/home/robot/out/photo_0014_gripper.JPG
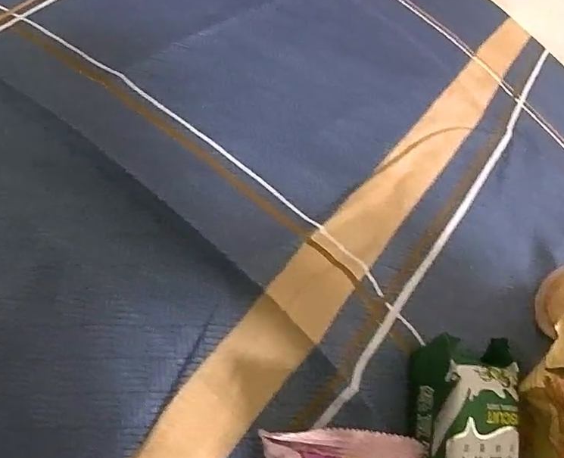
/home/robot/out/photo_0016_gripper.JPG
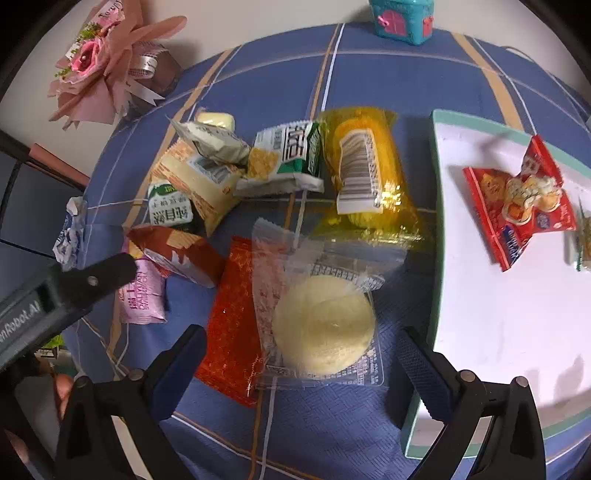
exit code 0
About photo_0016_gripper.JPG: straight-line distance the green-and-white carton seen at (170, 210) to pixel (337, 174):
5.8 inches
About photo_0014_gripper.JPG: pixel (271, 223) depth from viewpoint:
7.2 inches
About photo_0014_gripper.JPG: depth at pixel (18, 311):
5.4 inches
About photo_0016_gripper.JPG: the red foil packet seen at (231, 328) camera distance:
6.0 inches
